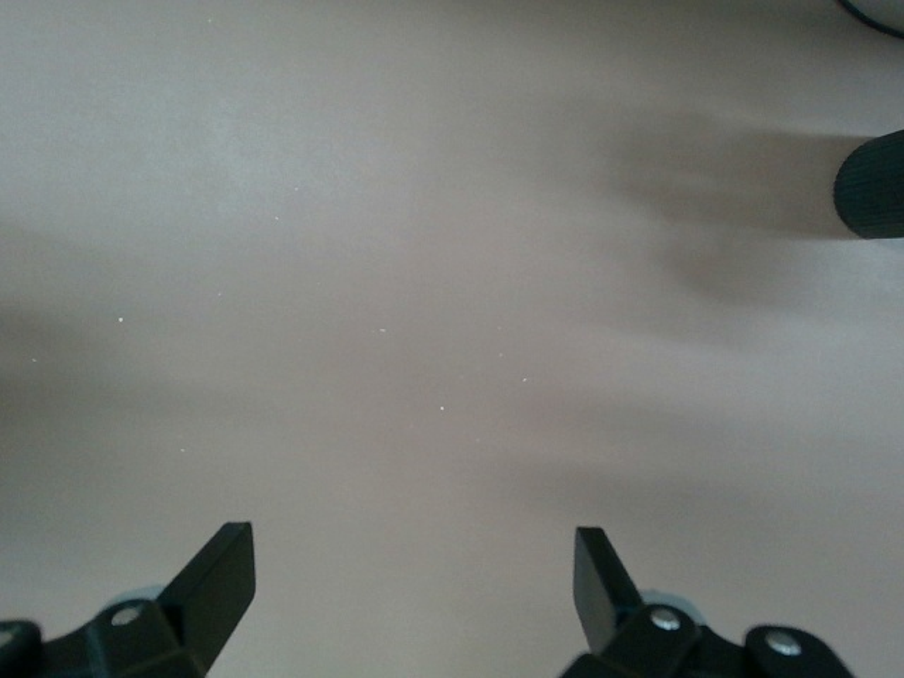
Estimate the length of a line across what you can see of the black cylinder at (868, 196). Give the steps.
Real size ≈ 8.5 cm
Edge pixels: (868, 141), (868, 238)
Apparent size = 238 − 141 = 97 px
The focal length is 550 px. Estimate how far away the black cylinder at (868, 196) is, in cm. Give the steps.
Distance from the camera = focal length × real size ÷ apparent size = 550 × 8.5 ÷ 97 = 48.2 cm
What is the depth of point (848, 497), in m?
0.563
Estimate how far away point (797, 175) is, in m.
0.516
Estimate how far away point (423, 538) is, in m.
0.577
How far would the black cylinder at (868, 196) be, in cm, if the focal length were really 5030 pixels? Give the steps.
Distance from the camera = focal length × real size ÷ apparent size = 5030 × 8.5 ÷ 97 = 440.8 cm
